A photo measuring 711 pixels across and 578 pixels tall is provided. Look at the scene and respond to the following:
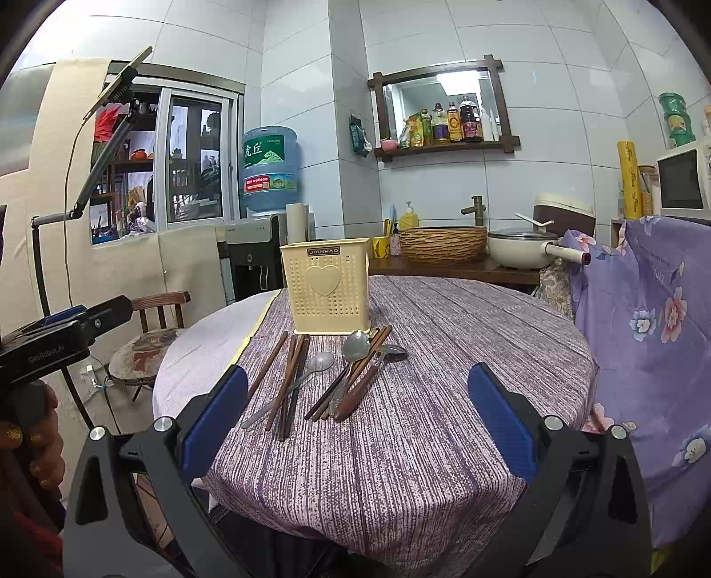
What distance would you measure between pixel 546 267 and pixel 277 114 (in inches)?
55.86

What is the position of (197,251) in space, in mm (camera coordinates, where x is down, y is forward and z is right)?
(-155, 1045, -693)

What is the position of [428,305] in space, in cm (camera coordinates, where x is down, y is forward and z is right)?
(3.8, 56.7, 15.2)

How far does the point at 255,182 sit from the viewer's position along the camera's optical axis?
103.3 cm

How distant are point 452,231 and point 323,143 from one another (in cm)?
68.7

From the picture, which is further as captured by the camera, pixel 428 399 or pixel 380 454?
pixel 428 399

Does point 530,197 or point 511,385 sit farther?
point 530,197

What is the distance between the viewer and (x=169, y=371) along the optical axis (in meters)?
0.328

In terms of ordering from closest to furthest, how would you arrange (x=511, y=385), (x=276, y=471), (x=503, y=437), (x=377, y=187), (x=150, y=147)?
(x=503, y=437) < (x=276, y=471) < (x=511, y=385) < (x=150, y=147) < (x=377, y=187)

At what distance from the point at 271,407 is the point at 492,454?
0.222 meters

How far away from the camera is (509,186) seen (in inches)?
43.74

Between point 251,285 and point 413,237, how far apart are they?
28.77 inches

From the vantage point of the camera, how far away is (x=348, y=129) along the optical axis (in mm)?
1140

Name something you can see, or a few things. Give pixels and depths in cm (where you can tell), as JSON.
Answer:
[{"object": "woven basin", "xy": [442, 242], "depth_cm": 94.9}, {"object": "metal spoon", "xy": [356, 347], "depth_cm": 35.9}, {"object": "wood-handled ladle", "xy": [365, 387], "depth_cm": 29.0}, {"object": "purple floral cloth", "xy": [644, 320]}, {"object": "grey spoon", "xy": [307, 371], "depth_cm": 33.6}, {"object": "pot", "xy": [524, 251], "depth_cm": 77.2}]

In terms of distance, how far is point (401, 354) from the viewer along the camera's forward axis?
37.0 cm

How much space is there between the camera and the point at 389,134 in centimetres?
132.7

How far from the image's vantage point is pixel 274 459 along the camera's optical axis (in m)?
0.190

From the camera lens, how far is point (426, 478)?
16.3 cm
